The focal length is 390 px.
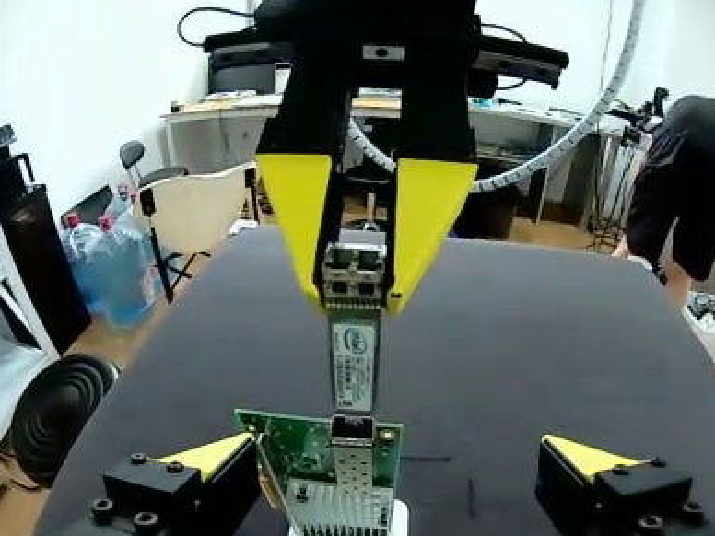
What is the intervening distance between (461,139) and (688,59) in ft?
9.54

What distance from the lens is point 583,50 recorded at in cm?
212.2

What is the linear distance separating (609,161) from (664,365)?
2.29 m

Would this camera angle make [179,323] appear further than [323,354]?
Yes

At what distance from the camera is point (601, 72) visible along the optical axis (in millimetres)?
2139

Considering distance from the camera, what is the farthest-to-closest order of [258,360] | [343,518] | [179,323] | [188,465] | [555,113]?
[555,113] > [179,323] > [258,360] > [343,518] > [188,465]

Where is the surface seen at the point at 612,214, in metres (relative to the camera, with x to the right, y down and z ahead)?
(1.624, -0.379, 2.093)

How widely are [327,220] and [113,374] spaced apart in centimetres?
73.2

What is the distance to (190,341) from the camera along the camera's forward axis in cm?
38.7

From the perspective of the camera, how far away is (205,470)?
85 millimetres

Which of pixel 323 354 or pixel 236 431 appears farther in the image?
pixel 323 354

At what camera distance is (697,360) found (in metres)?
0.33

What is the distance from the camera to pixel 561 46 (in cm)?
217.0

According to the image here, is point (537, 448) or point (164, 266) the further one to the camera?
point (164, 266)

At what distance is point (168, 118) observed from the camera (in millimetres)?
2306

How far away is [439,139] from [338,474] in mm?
137

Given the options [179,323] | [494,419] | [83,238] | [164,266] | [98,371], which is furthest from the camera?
[83,238]

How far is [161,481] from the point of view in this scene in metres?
0.07

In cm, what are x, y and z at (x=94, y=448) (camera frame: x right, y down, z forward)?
(-24.2, 15.3, 26.2)

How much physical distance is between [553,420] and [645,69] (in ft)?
9.60

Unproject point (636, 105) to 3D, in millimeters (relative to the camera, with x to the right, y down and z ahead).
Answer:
(1932, -1219, 2059)

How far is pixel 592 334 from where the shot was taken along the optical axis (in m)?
0.39

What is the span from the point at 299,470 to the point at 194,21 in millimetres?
3337
